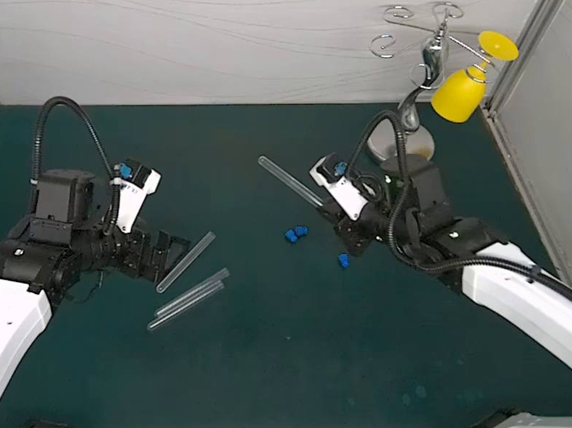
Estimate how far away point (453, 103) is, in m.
1.03
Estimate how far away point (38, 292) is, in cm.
52.3
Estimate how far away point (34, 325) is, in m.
0.52
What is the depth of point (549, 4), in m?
1.05
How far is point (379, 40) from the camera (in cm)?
95.8
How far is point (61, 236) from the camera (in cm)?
59.9
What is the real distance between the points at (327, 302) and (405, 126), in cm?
41.8
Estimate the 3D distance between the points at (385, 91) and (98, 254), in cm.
83.6
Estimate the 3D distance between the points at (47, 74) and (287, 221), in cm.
68.5
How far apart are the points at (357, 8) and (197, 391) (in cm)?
76.5
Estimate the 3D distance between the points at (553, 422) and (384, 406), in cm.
27.8
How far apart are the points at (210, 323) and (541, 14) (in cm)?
89.5
